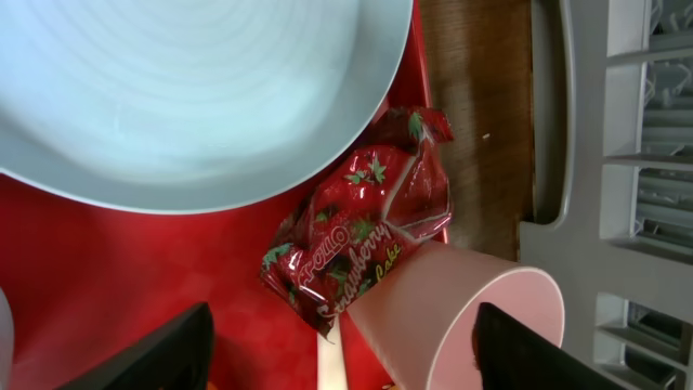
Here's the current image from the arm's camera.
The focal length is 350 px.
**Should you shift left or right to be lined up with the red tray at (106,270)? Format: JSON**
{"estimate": "left"}

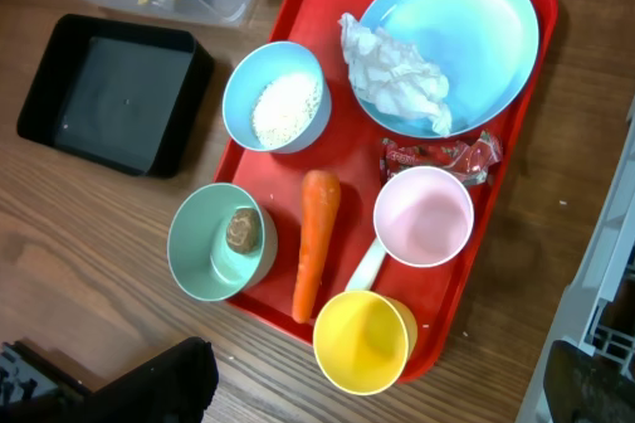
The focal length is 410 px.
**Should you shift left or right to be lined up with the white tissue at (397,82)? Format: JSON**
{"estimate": "right"}

